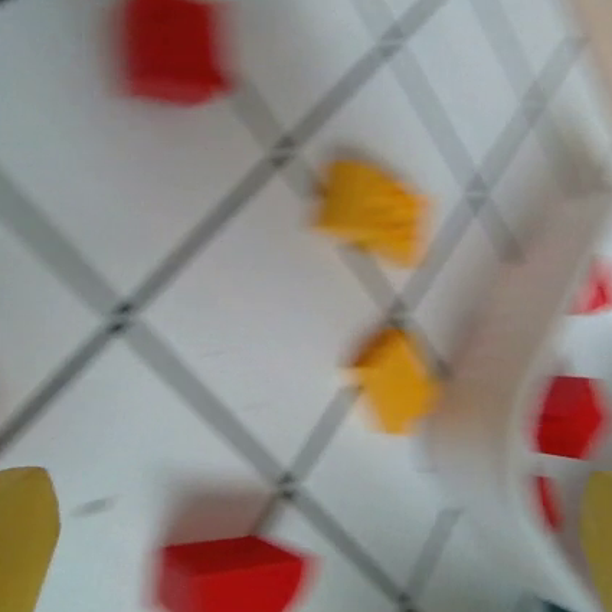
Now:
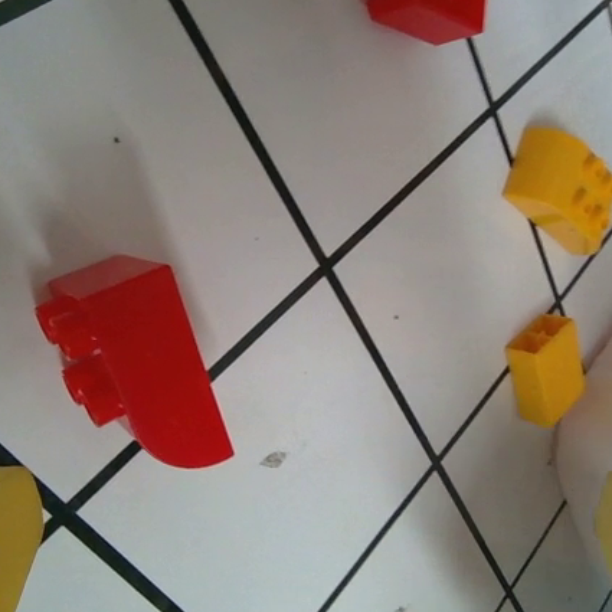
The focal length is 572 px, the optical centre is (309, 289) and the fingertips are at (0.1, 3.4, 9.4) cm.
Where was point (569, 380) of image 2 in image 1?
[412, 389]
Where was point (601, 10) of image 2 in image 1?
[395, 48]
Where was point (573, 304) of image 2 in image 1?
[421, 314]
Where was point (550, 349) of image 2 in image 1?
[391, 362]
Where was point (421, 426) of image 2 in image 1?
[270, 454]
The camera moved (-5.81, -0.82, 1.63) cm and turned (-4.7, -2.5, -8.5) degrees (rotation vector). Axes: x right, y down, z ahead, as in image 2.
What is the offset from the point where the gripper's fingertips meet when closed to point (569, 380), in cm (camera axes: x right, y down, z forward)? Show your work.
Same point in image 1: (412, 389)
Lens distortion: small
With the camera's turn undone = (412, 389) rotated by (4.7, 2.5, 8.5) degrees = (424, 358)
Shift in x = 424 - 569 = -145 px
Pixels from centre = 424 - 309 = 115 px
Depth = (focal length × move right - pixels from centre × move ahead) / shift = (572 × (-5.81) - 115 × 1.63) / (-145) = (-3323.32 - 187.45) / (-145) = -3510.77 / (-145) = 24.2 cm
Right of the camera = (x - centre x) × depth / focal length = (569 - 309) × 24.2 / 572 = 11.0 cm
Down from the camera = (y - centre y) × depth / focal length = (380 - 289) × 24.2 / 572 = 3.8 cm
From the fingertips = (right, down, depth) - fingertips = (11.0, 3.8, 24.2) - (0.1, 3.4, 9.4) = (10.9, 0.4, 14.8) cm
Between the fingers? no
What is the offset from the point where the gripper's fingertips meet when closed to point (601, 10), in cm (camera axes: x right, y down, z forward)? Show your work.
Same point in image 1: (395, 48)
Lens distortion: small
With the camera's turn undone = (395, 48) rotated by (4.7, 2.5, 8.5) degrees = (465, 7)
Shift in x = 465 - 601 = -136 px
Pixels from centre = 465 - 309 = 156 px
Depth = (focal length × move right - pixels from centre × move ahead) / shift = (572 × (-5.81) - 156 × 1.63) / (-136) = (-3323.32 - 254.28) / (-136) = -3577.6 / (-136) = 26.3 cm
Right of the camera ≈ 13.6 cm
Down from the camera ≈ -13.0 cm
From the fingertips = (right, down, depth) - fingertips = (13.6, -13.0, 26.3) - (0.1, 3.4, 9.4) = (13.5, -16.4, 16.9) cm
Between the fingers? no
